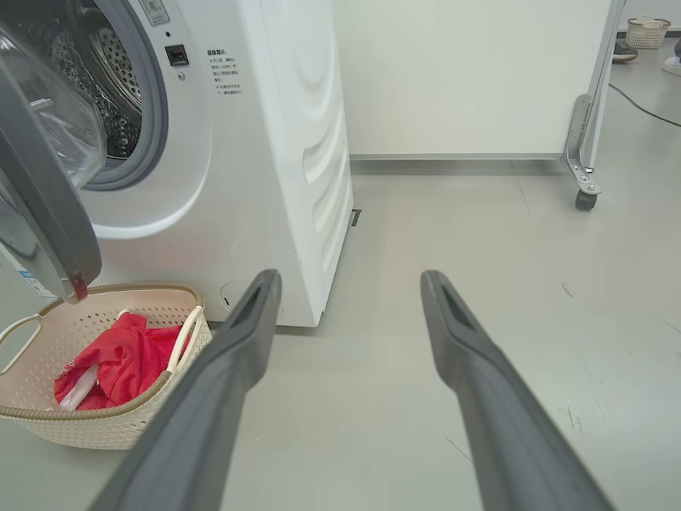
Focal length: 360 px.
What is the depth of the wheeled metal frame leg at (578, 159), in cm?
82.1
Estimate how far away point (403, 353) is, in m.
0.576
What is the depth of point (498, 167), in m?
1.025
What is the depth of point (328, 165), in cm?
66.1
